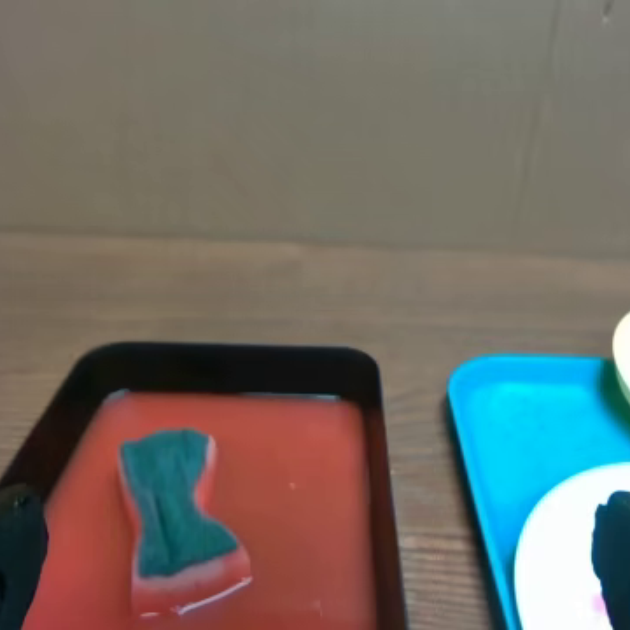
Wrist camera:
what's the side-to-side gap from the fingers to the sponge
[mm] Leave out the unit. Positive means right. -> -57
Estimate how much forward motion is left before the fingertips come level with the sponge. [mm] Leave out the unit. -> 104
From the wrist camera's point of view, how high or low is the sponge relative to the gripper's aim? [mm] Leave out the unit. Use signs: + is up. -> -127
